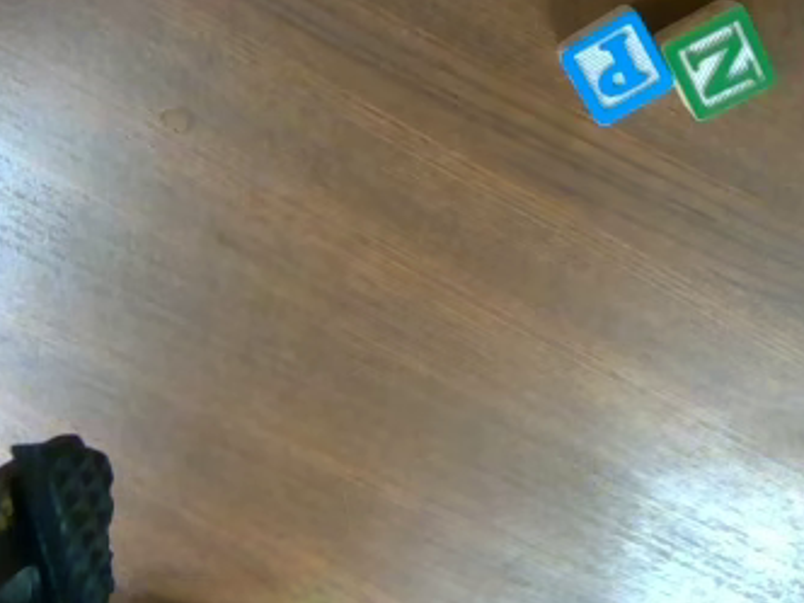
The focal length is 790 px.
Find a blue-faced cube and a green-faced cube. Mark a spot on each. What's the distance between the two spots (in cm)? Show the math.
Blue-faced cube: at (611, 61), depth ~ 26.8 cm
Green-faced cube: at (715, 52), depth ~ 26.4 cm
Offset in the image plane ~ 3.5 cm
Depth offset = 26.8 - 26.4 = 0.4 cm
Distance = sqrt(offset in the image plane**2 + depth offset**2) = sqrt(3.5**2 + 0.4**2) = 3.5 cm
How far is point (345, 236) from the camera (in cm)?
32.8
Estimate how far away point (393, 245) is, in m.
0.33
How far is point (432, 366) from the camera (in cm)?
34.5
